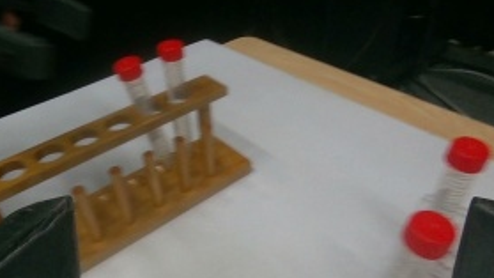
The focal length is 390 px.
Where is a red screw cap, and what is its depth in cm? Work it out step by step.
Location: (431, 229)
Opposite edges: (419, 253), (439, 213)
Span in pixels = √((439 - 419)² + (253 - 213)²) = 45 px
True span ≈ 2.1 cm
Depth = focal length · true span / span in pixels = 390 · 2.1 / 45 = 18.2 cm
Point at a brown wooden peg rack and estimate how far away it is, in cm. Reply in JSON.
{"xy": [147, 195], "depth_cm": 35.6}
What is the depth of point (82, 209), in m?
0.289
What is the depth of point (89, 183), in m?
0.398
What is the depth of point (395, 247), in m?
0.319
